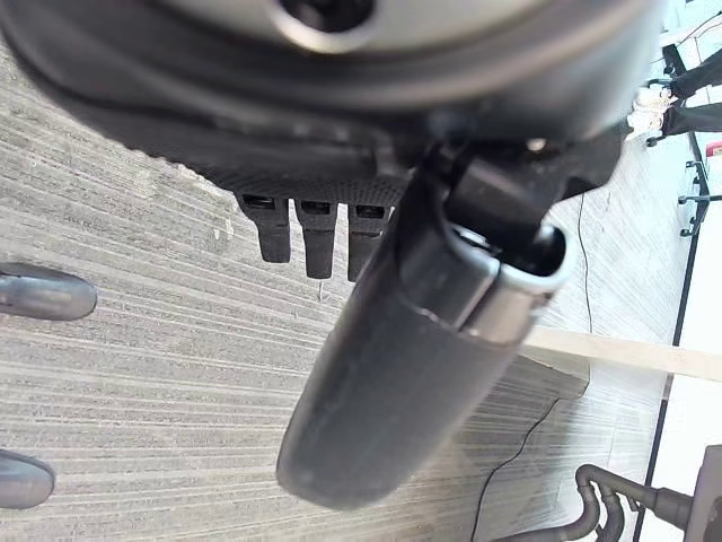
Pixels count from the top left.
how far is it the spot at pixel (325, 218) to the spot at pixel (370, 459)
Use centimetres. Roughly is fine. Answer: About 8 centimetres apart.
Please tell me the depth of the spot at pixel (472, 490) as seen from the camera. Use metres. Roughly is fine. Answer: 1.07 metres, roughly.
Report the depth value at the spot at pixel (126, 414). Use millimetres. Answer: 533 millimetres.
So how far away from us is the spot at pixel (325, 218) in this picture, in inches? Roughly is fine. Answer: 5 inches.
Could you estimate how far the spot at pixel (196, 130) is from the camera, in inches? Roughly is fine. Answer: 2 inches from the camera.
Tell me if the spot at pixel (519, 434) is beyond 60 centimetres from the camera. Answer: yes
